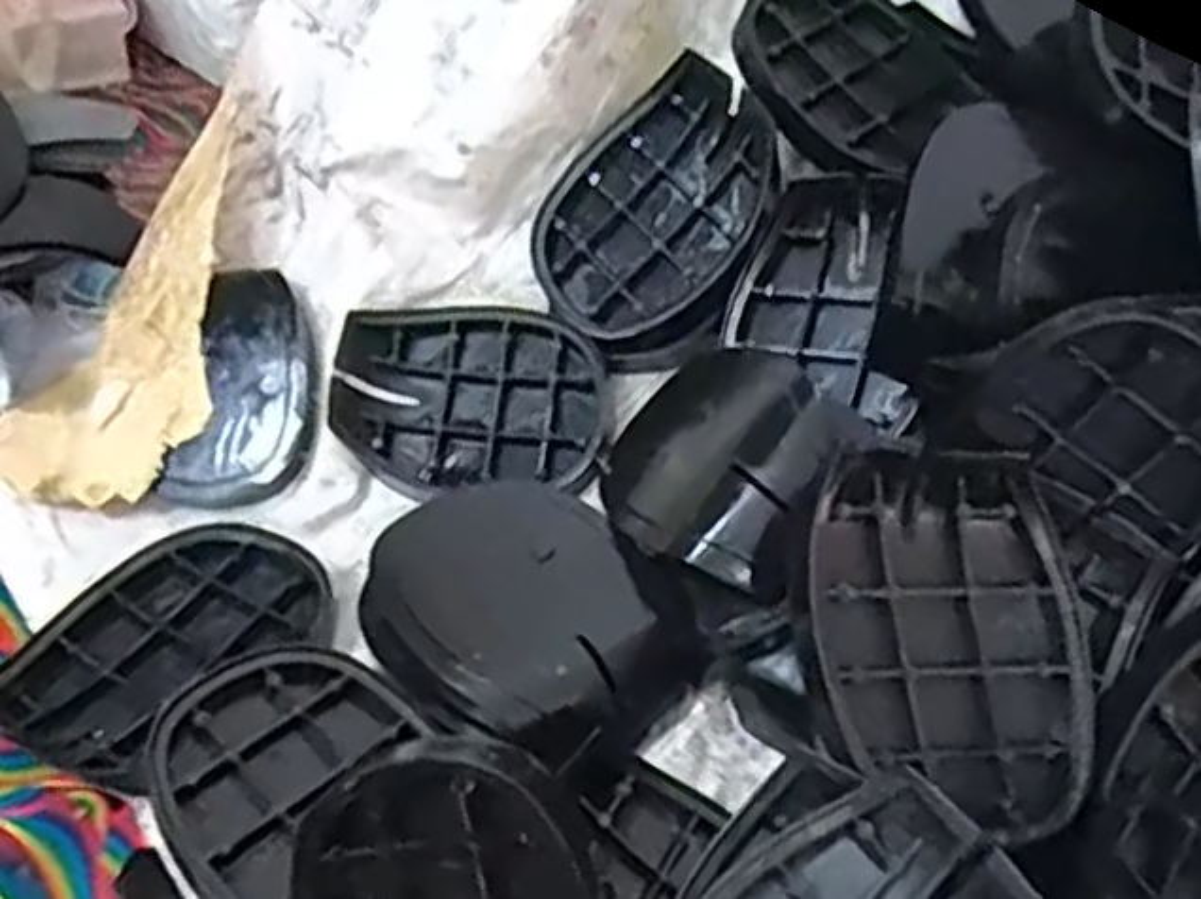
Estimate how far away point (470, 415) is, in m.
0.49
